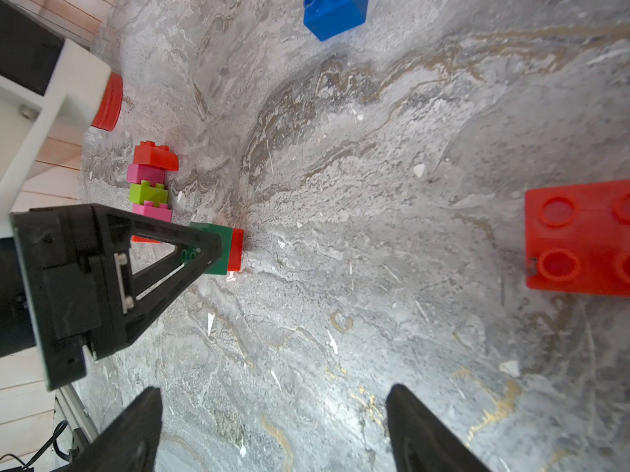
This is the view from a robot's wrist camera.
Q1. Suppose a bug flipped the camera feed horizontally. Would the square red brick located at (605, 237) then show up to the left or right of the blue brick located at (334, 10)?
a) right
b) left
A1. b) left

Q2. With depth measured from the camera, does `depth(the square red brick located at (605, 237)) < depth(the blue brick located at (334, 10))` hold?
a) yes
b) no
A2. a) yes

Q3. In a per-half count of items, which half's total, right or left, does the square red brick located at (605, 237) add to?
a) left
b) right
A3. b) right

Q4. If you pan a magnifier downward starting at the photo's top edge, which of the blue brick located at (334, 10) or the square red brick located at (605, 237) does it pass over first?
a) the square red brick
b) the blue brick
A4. b) the blue brick

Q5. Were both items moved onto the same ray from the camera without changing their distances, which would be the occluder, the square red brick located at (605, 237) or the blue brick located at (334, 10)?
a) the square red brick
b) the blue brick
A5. a) the square red brick

